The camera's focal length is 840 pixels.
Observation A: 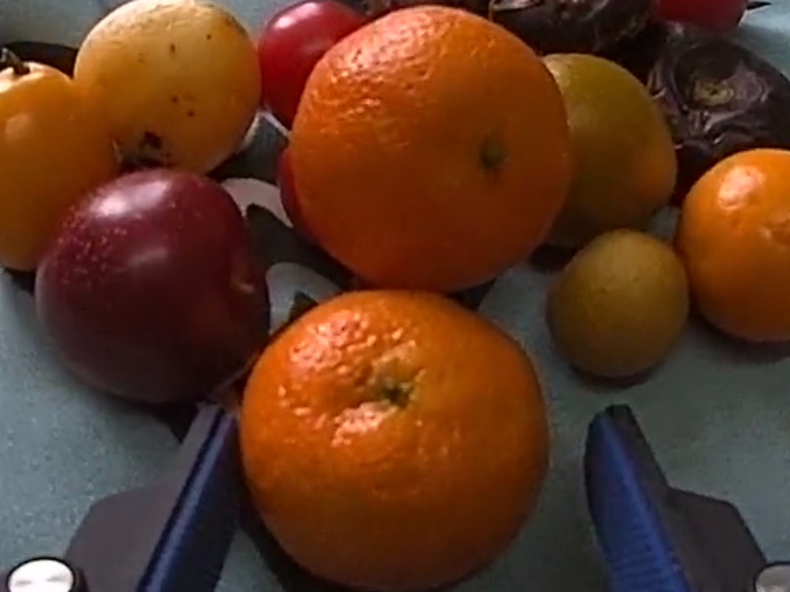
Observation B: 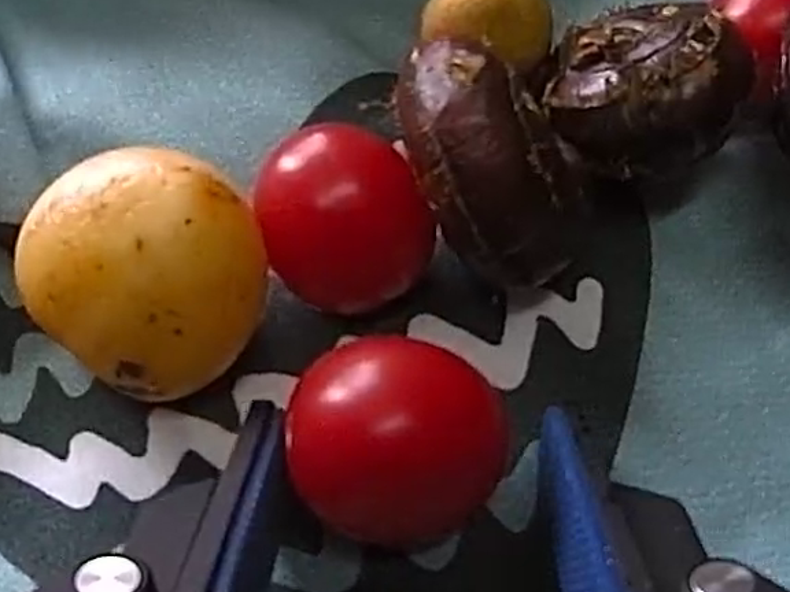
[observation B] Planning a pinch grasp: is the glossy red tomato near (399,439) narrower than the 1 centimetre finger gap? No.
